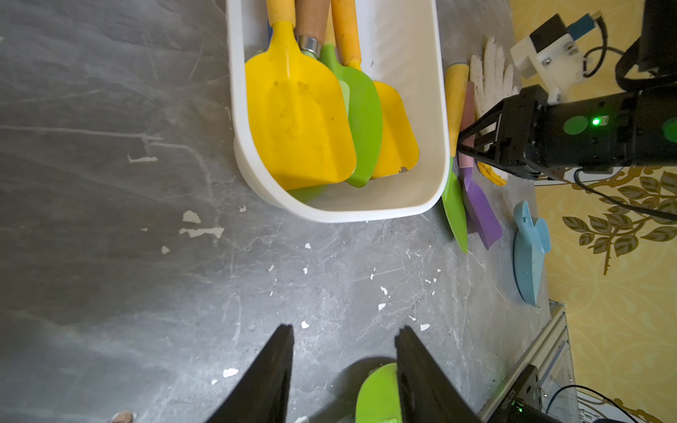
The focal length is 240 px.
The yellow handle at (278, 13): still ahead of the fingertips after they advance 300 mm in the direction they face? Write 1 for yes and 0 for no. 0
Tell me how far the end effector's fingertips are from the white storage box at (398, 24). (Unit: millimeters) 251 mm.
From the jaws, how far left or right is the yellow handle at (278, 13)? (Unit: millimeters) 38 mm to the left.
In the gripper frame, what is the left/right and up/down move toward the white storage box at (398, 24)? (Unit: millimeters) 56 mm to the right, 130 mm up.
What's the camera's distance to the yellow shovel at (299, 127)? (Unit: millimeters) 163 mm.
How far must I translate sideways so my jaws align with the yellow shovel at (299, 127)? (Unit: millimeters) 27 mm to the left.
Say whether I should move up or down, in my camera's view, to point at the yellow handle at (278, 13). Up.
